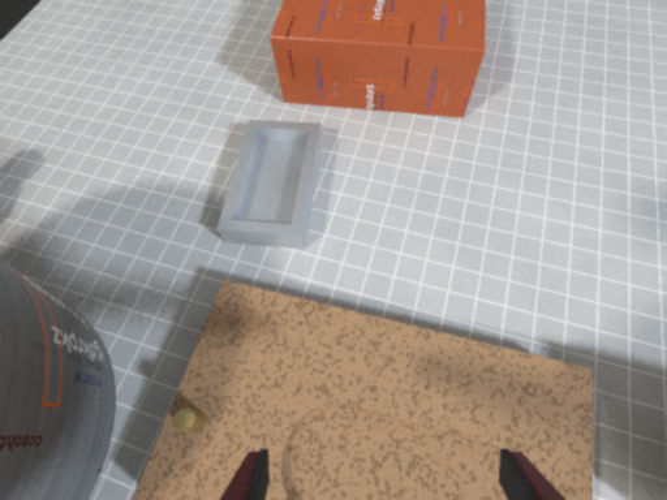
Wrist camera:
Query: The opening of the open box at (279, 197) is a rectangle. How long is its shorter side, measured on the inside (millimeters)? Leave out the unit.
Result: 40
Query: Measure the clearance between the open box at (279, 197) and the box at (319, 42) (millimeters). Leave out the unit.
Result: 37
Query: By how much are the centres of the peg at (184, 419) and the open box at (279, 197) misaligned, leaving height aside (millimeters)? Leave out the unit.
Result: 161
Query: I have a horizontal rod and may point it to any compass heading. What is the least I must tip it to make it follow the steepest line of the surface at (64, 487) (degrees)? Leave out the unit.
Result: 83
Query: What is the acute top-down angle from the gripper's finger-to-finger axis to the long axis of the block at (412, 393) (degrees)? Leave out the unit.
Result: 15
